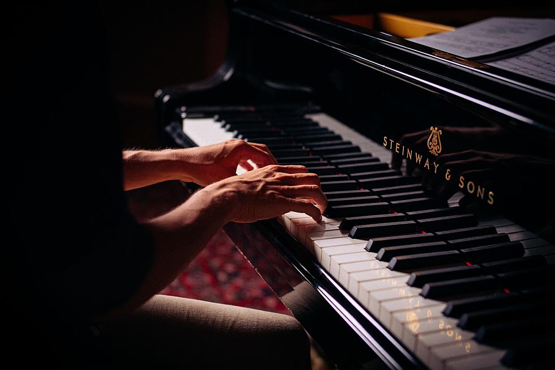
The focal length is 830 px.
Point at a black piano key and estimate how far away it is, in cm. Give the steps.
Pixel: (500, 315)
Endpoints: (457, 324), (551, 306)
Size in pixels = √((551 − 457)² + (324 − 306)²) = 96 px
Actual size ≈ 8.0 cm
Distance from the camera = focal length × actual size / size in pixels = 830 × 8.0 / 96 = 69.2 cm
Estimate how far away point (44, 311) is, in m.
0.702
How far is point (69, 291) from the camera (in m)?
0.690
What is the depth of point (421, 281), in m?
0.739
